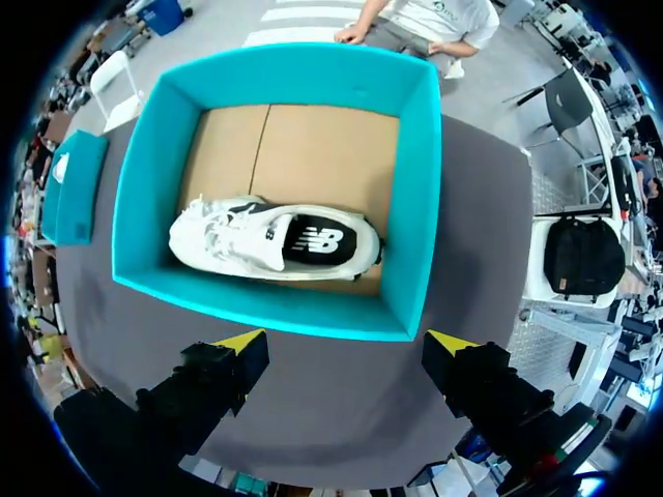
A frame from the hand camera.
1. What is the depth value of the spot at (431, 404)?
34.2 cm
2. Need depth of the spot at (204, 93) from the camera.
21.9 cm
3. Find the distance between the teal shoebox at (414, 186) and the camera.
21.3 cm
4. How far off is the white shoe at (275, 241) from whoever took this picture?
19.1 cm
5. What's the 3D distance the white shoe at (275, 241) to the teal shoebox at (414, 186)?
15.0 cm
6. Quick one: depth of the spot at (523, 231)?
32.8 cm
